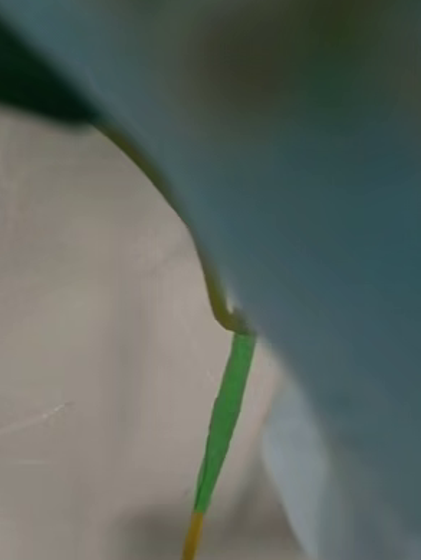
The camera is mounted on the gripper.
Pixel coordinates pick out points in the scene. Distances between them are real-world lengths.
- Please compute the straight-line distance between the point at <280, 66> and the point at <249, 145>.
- approximately 1.4 cm
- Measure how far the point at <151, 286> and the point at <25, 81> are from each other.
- approximately 4.2 cm
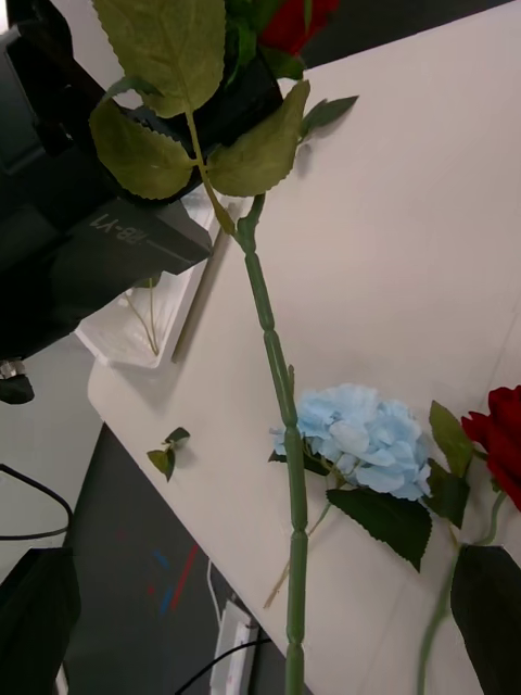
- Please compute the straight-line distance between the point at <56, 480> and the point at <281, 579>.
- approximately 247.1 cm
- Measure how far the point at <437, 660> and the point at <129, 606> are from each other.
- approximately 216.2 cm
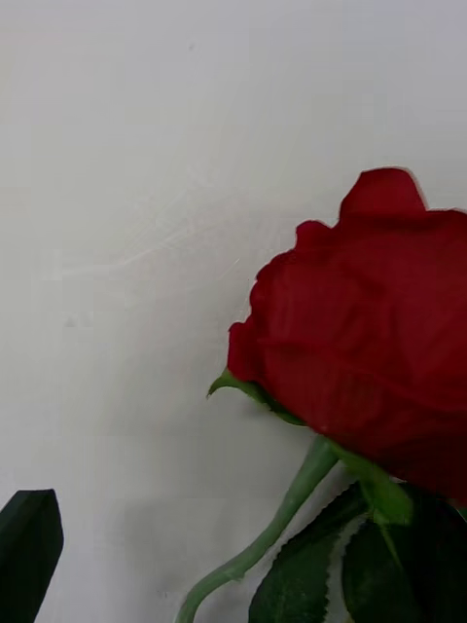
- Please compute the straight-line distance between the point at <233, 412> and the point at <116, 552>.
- approximately 6.8 cm
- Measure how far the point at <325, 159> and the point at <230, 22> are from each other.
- approximately 7.7 cm
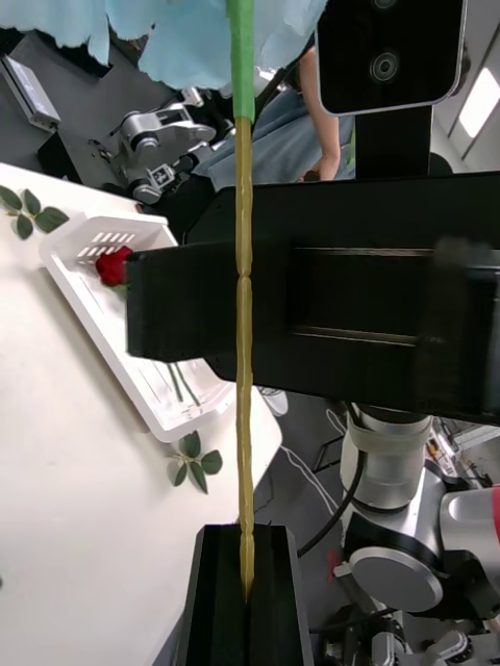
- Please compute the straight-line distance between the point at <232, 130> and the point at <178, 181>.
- approximately 42.4 cm
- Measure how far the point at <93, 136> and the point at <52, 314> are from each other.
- approximately 275.2 cm
